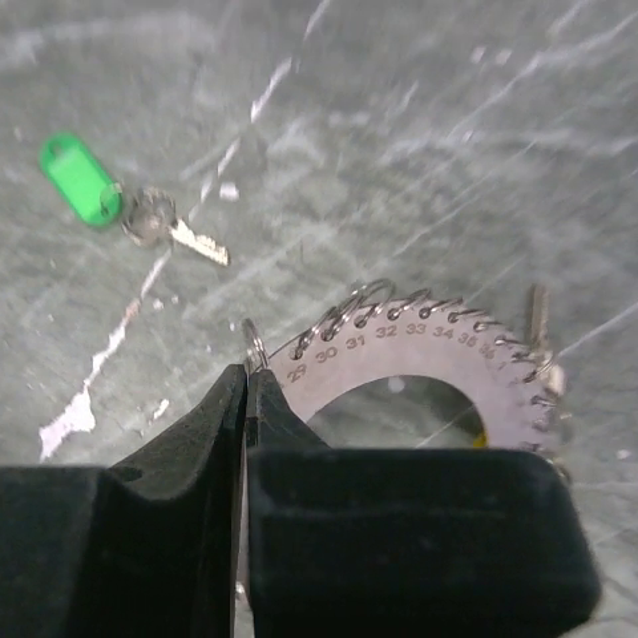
**1.4 inches wide hole, the green key @ 67,162 pass or not
(Y/N)**
Y

